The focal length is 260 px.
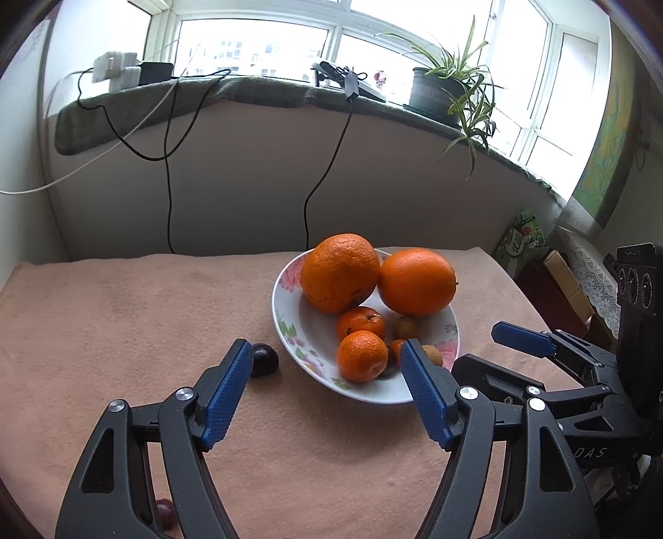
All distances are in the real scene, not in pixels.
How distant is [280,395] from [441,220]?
1.776 ft

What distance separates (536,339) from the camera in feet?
0.466

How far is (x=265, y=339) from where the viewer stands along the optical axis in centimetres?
21.0

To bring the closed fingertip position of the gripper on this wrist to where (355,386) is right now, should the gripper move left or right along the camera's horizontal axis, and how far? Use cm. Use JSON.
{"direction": "right", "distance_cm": 2.0}

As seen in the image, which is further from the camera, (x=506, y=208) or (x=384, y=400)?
(x=506, y=208)

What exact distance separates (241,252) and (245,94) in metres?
0.267

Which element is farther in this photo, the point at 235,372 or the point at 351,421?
the point at 351,421

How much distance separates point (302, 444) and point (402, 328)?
0.131 metres

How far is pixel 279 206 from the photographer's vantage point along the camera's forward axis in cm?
40.3

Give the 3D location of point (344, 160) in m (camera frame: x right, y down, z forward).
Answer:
(0.029, -0.189, 0.387)

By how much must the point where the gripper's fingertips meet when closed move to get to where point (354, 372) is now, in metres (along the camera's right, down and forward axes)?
(0.019, 0.031, 0.033)

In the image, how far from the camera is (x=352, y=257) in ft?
0.657

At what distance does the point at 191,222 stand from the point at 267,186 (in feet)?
0.451

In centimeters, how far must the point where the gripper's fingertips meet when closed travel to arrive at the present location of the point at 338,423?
8.6

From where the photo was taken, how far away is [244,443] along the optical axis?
0.467 ft

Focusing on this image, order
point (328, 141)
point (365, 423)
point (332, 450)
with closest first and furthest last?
point (332, 450) → point (365, 423) → point (328, 141)

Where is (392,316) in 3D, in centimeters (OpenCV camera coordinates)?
(6.8, 4.2, 25.4)

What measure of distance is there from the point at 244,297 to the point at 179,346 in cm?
8.1

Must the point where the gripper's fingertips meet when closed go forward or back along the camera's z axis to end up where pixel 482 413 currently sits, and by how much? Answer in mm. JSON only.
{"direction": "back", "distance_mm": 71}

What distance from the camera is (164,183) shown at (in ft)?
1.018

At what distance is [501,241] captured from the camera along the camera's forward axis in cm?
71.9

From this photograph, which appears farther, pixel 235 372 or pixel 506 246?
pixel 506 246

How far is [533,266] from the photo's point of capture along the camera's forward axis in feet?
2.089

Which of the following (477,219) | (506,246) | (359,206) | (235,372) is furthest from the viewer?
(506,246)

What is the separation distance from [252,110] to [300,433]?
38.0 cm

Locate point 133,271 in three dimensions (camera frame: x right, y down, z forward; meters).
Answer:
(-0.213, -0.004, 0.222)

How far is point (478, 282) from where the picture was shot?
0.351 meters
